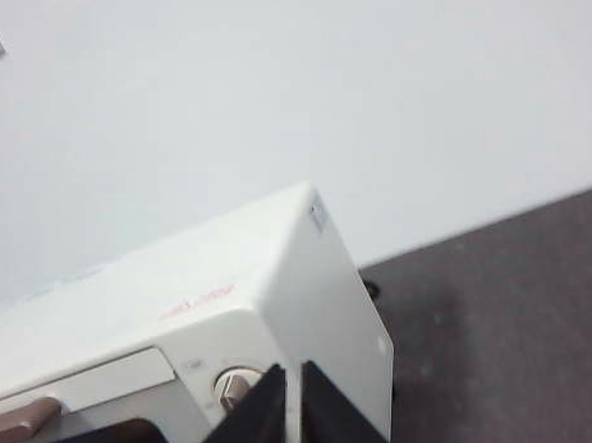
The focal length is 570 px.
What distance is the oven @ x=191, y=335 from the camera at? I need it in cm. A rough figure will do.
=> 30
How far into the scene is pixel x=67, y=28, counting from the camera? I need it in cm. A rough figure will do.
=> 74
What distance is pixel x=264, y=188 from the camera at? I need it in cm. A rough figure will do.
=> 78
